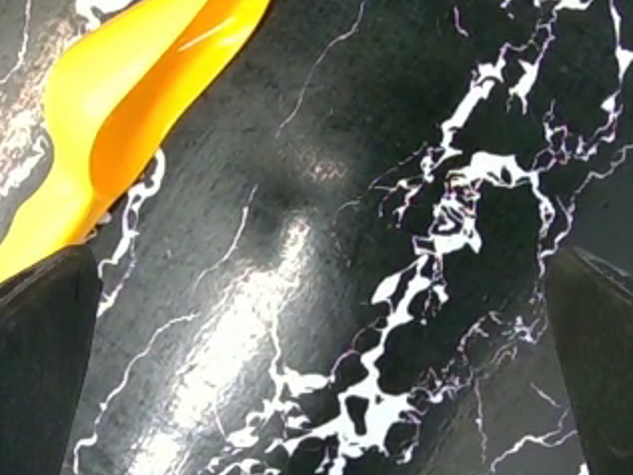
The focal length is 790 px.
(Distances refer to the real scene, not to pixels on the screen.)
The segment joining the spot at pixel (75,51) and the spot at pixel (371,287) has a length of 153 millimeters.
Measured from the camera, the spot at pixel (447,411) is 342 millimeters away.
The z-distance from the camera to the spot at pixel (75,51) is 284 millimeters.
